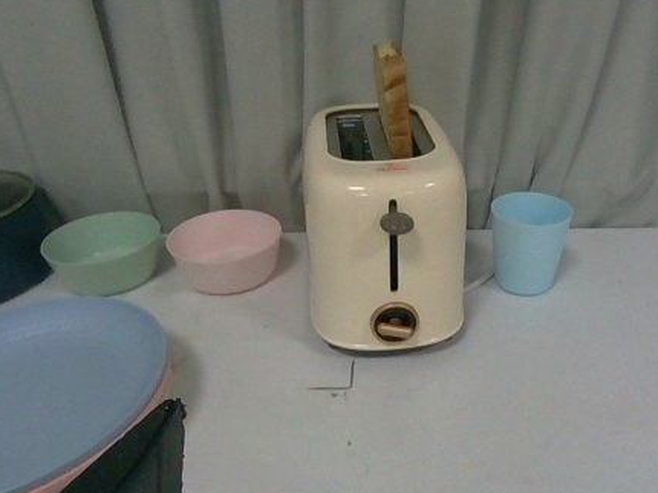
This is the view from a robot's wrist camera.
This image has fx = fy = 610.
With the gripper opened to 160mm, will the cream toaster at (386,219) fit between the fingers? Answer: Yes
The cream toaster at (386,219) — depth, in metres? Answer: 0.440m
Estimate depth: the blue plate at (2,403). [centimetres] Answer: 47.7cm
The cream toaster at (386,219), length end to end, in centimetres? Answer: 18.5cm
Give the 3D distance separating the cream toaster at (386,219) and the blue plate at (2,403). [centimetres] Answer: 33.5cm
